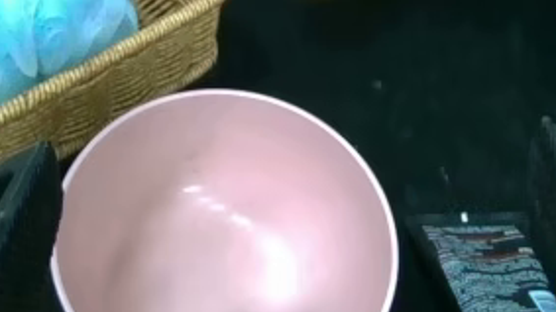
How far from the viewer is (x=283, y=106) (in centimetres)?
30.7

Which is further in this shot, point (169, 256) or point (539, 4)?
point (539, 4)

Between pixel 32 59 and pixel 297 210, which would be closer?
pixel 32 59

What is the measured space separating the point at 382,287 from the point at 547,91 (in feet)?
0.788

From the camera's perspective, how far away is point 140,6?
404 mm

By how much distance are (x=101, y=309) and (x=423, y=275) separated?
0.576ft

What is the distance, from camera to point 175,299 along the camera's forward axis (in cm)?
31.0

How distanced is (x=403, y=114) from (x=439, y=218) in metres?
0.075

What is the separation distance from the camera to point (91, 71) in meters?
0.303

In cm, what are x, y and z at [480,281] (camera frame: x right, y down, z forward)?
(10.5, 6.6, 33.4)

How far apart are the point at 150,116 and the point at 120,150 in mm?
21

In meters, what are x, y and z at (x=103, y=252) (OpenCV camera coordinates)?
(-0.084, 0.046, 0.299)

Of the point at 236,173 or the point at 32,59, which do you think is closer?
the point at 32,59

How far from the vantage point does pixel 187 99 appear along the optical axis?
0.299 m

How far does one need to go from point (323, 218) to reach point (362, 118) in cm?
10.2

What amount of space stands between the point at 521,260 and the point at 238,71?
199 mm

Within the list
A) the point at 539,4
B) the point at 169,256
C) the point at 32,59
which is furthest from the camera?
the point at 539,4

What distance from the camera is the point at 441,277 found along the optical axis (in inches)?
13.48

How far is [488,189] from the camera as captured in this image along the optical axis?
39.2 cm

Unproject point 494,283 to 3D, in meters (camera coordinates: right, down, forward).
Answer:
(0.111, 0.066, 0.333)

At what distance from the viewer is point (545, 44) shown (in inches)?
18.33

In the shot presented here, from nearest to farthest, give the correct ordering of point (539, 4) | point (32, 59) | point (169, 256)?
point (32, 59), point (169, 256), point (539, 4)

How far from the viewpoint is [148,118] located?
29.3 cm
